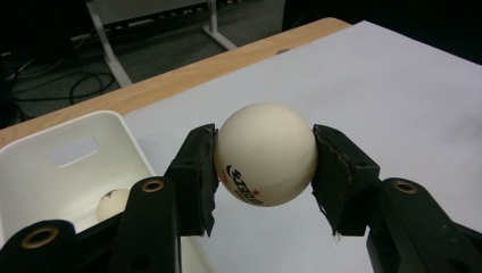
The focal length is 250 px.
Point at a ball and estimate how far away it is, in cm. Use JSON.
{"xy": [267, 154], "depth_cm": 8.4}
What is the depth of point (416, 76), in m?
0.45
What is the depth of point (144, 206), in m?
0.06
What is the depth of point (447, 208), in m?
0.27
